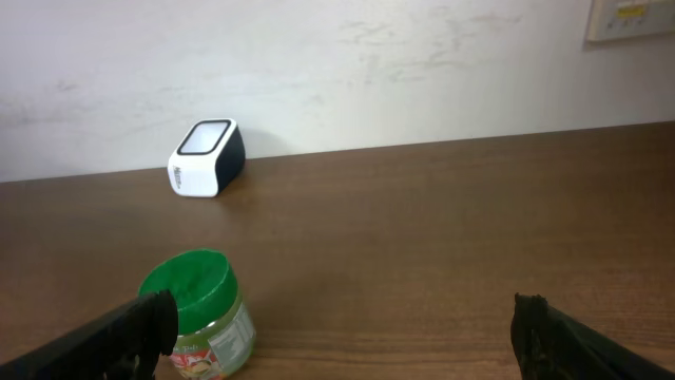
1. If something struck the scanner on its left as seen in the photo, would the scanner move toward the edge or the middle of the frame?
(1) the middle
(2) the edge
(1) the middle
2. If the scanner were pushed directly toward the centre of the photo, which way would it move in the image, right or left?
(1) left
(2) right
(2) right
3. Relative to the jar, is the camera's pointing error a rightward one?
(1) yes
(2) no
(1) yes
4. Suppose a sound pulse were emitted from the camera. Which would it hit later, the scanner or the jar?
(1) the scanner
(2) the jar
(1) the scanner
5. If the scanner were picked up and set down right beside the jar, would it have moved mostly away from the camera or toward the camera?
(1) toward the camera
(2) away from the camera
(1) toward the camera
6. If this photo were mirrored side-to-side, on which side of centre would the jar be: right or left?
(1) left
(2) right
(2) right
